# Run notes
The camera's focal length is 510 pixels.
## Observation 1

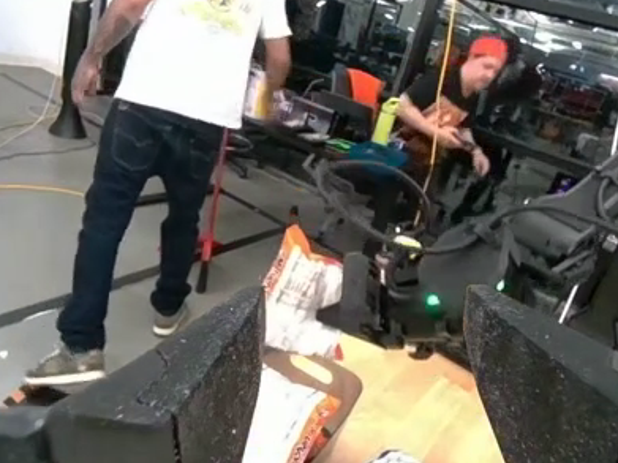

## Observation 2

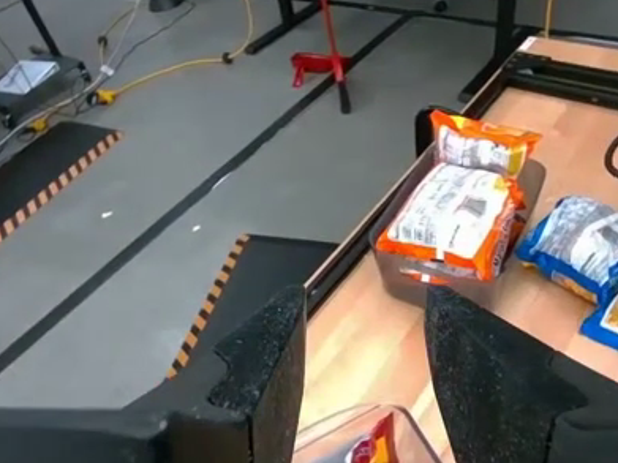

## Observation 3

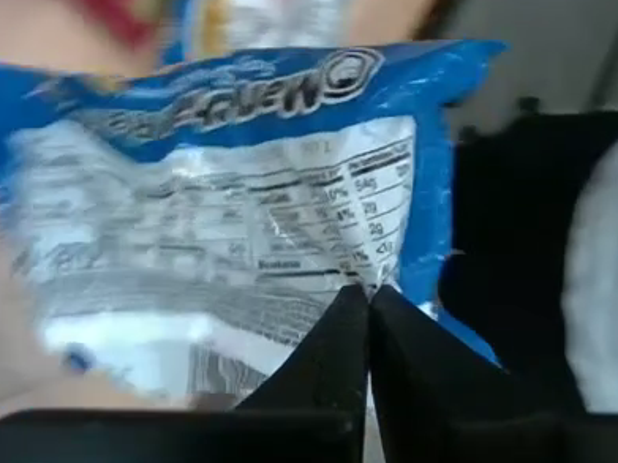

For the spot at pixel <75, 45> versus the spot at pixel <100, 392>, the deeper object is the spot at pixel <100, 392>.
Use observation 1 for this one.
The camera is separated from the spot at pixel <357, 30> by 358 cm.
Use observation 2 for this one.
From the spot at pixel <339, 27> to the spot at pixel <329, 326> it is 283 cm.
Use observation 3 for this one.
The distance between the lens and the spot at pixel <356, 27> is 37 cm.
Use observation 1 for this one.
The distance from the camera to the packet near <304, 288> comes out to 52 cm.
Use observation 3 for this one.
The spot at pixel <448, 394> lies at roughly 6 cm from the camera.
